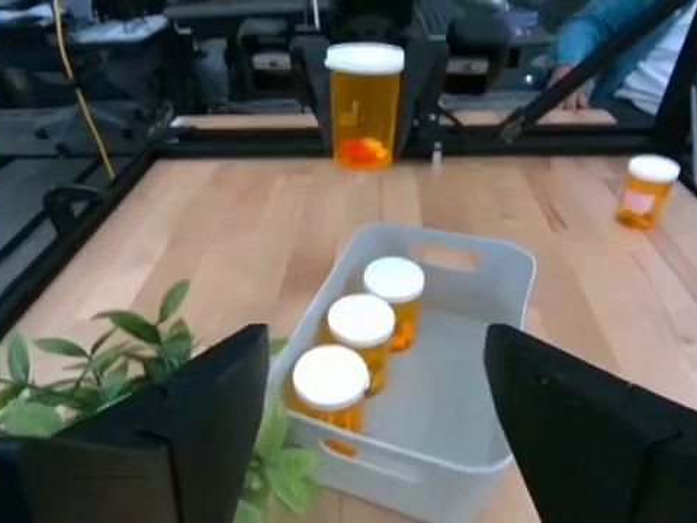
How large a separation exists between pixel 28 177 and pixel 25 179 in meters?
0.015

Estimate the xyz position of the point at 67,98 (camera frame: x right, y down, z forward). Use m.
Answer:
(-1.534, -0.891, 2.502)

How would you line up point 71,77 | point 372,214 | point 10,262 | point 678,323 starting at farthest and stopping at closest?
point 10,262 → point 71,77 → point 372,214 → point 678,323

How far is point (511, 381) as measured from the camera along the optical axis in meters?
0.093

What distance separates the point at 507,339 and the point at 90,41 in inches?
64.94

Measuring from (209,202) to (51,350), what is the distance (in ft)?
1.222

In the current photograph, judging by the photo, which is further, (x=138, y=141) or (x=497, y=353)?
(x=138, y=141)

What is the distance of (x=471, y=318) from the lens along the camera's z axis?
387 mm

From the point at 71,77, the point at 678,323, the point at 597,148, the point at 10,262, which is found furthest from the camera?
the point at 10,262

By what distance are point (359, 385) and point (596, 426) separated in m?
0.196

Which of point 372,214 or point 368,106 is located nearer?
point 368,106

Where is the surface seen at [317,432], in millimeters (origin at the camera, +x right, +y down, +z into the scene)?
(-16, 85, 232)

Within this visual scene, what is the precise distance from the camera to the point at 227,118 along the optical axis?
2.425ft

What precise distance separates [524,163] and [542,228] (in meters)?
0.150

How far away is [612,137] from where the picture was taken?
0.633m

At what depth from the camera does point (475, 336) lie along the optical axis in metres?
0.373

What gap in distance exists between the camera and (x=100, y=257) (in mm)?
466

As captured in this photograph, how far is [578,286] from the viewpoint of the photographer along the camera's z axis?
422mm

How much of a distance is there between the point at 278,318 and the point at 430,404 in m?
0.146

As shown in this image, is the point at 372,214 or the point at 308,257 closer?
the point at 308,257

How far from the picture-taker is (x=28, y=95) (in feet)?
8.188

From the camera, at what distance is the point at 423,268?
38.2cm

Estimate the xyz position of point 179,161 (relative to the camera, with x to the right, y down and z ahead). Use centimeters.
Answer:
(-23.4, -13.7, 64.2)
